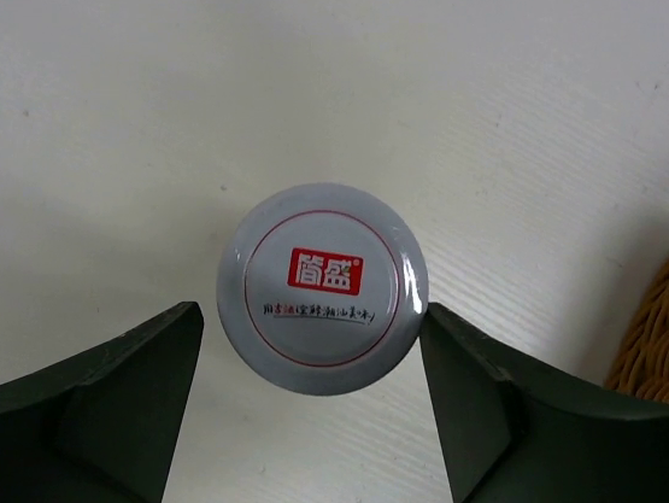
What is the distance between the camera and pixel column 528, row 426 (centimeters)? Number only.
7.2

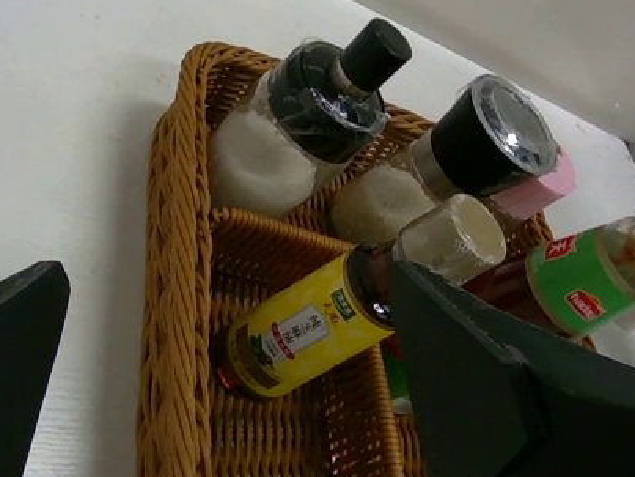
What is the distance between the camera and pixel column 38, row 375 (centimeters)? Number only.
12.6

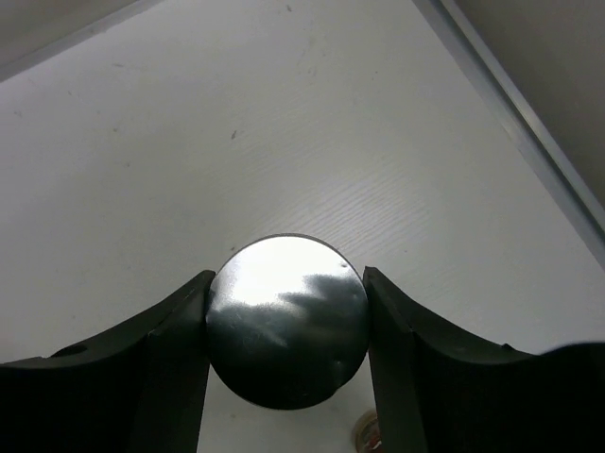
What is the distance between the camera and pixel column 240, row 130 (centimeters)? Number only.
29.5

